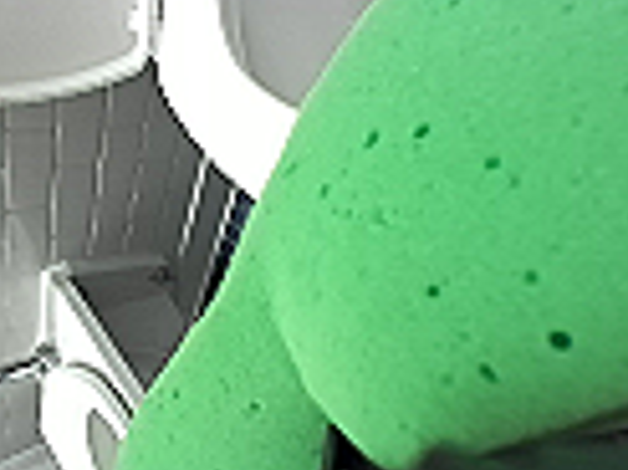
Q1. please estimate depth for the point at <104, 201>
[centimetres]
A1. Around 88.1 cm

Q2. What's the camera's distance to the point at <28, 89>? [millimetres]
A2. Around 396 mm

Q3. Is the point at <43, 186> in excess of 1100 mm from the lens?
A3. No

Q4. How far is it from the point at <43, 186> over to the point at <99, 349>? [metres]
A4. Around 0.308 m

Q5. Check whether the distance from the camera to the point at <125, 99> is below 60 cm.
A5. No

